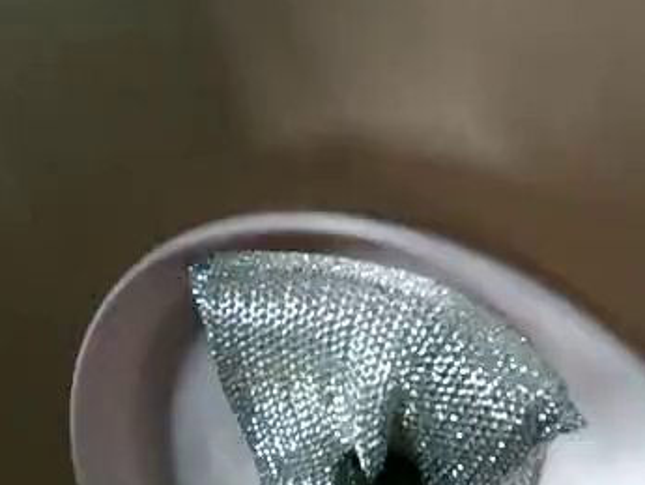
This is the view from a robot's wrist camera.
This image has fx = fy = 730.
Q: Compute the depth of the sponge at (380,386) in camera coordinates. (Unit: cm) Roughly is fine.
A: 15
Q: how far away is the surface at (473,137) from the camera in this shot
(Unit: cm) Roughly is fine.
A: 14
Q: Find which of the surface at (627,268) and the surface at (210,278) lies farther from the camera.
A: surface at (210,278)
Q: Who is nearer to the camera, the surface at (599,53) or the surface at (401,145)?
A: surface at (599,53)
